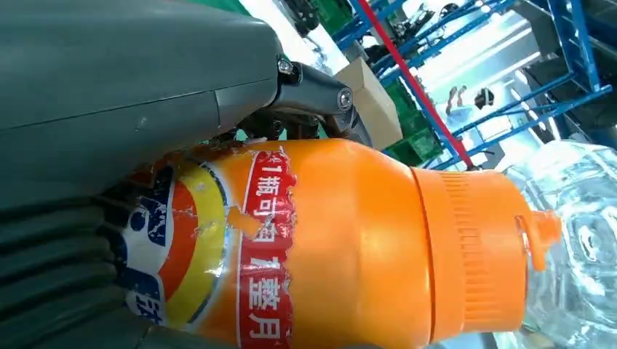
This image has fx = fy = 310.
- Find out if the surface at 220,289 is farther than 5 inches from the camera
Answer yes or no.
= No
